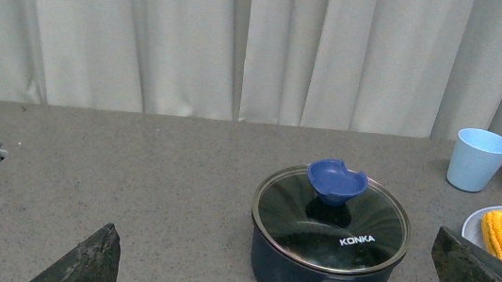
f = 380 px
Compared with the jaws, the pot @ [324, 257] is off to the right.
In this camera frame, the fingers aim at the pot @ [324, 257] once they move down.
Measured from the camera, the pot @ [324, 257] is three hundred forty-eight millimetres away.
